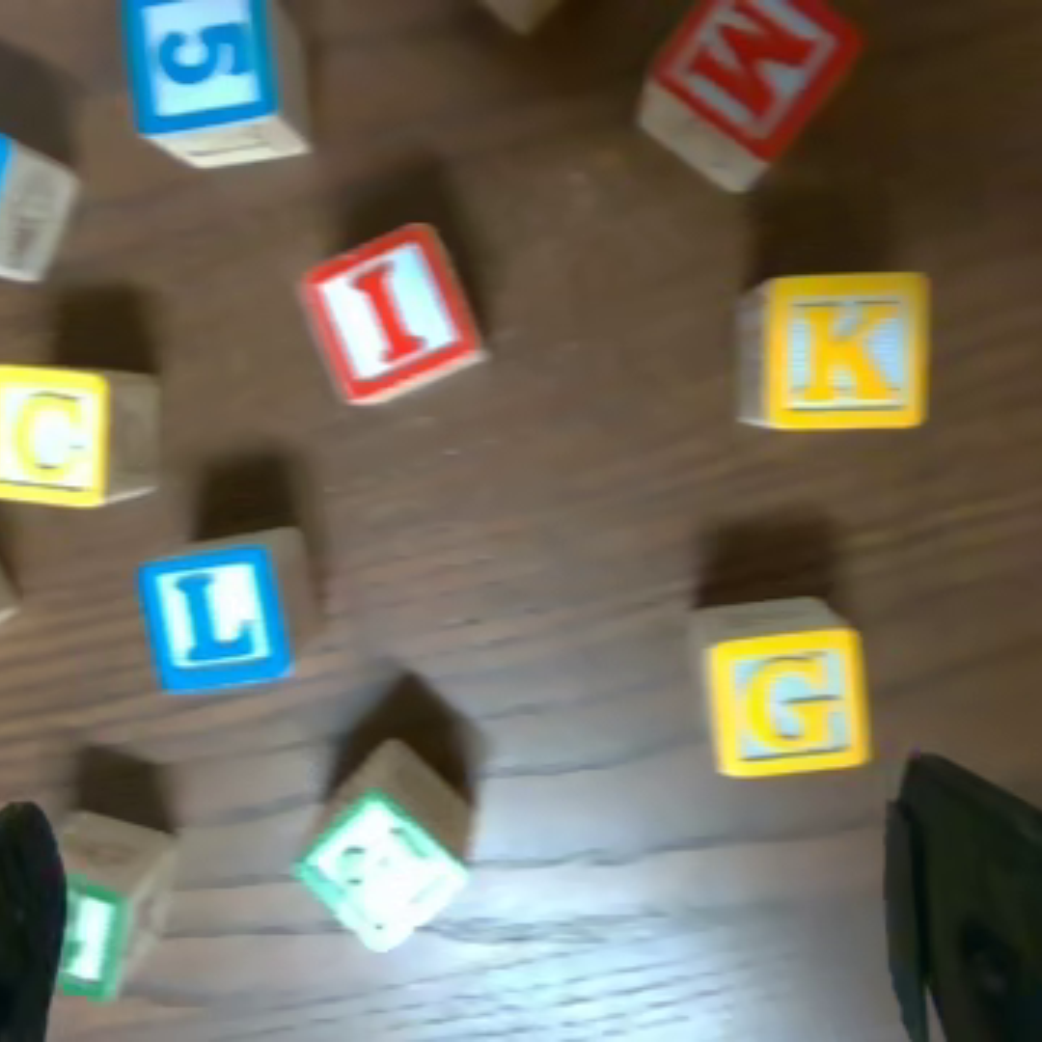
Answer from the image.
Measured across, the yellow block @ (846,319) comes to 3.1 centimeters.
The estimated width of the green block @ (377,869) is 3.1 centimeters.
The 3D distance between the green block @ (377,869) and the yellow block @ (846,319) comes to 15.5 centimeters.
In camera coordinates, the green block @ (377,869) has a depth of 21.3 centimeters.
